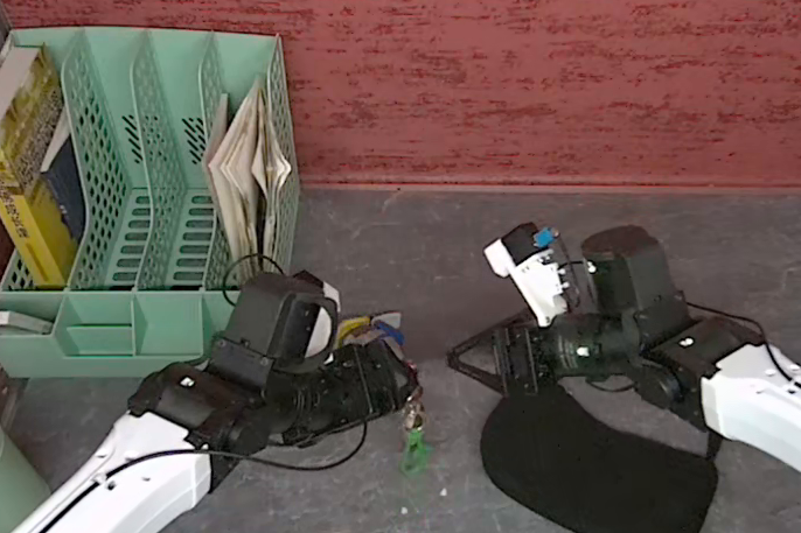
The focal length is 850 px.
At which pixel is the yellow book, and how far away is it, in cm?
(9, 128), 92.9 cm
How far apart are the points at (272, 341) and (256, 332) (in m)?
0.014
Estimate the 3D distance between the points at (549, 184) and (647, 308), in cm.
61.4
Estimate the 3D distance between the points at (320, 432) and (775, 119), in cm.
80.3
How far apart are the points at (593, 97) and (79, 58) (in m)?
0.655
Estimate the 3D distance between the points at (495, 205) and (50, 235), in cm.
59.1
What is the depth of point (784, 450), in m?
0.577
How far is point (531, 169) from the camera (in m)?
1.253
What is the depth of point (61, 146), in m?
1.014
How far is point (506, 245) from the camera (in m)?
0.771
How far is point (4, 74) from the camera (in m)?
0.972
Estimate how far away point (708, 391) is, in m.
0.616
